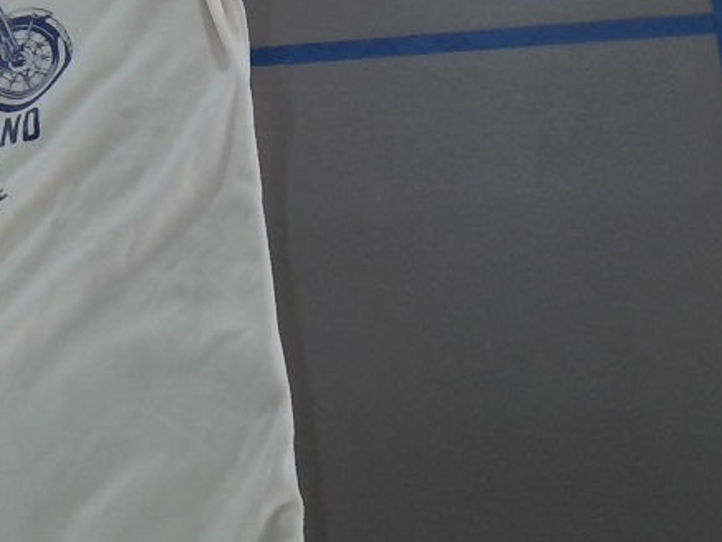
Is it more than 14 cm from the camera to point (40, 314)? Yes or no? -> Yes
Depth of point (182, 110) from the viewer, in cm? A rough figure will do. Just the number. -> 34
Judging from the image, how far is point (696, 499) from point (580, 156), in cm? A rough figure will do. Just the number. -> 14
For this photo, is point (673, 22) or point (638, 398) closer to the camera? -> point (638, 398)
